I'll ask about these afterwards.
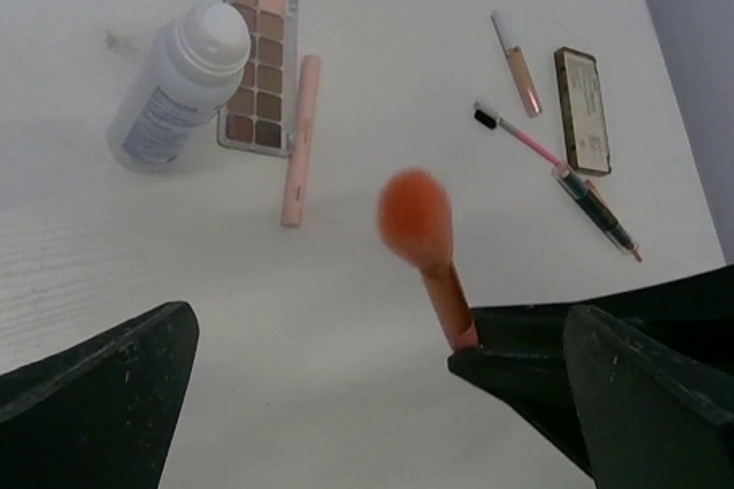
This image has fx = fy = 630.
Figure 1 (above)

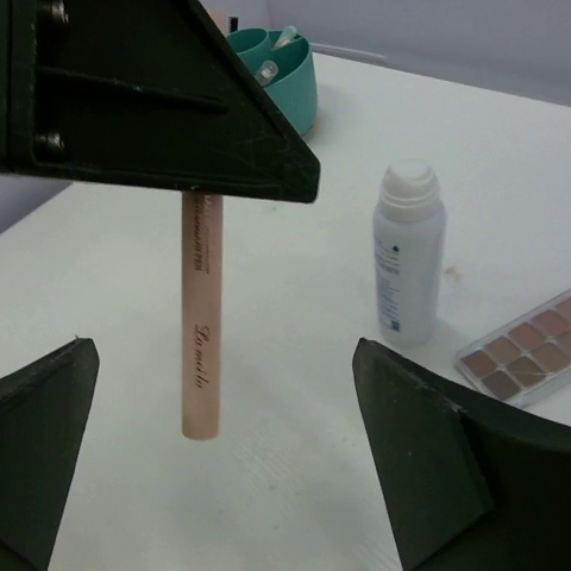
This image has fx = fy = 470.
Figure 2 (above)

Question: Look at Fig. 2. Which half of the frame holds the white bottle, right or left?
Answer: right

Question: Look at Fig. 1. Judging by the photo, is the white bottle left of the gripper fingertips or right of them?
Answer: left

